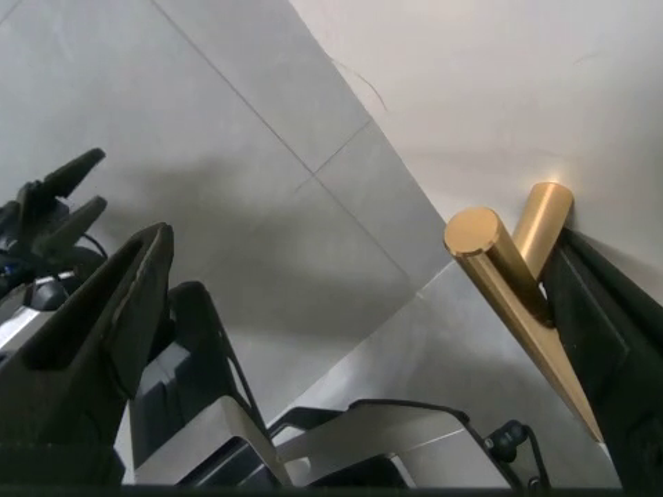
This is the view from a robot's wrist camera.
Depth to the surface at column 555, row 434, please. ~69.6 centimeters
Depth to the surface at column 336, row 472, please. ~71.7 centimeters
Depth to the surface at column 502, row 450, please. ~71.9 centimeters
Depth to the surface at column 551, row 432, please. ~70.1 centimeters
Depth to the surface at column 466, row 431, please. ~71.6 centimeters
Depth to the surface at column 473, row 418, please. ~79.2 centimeters
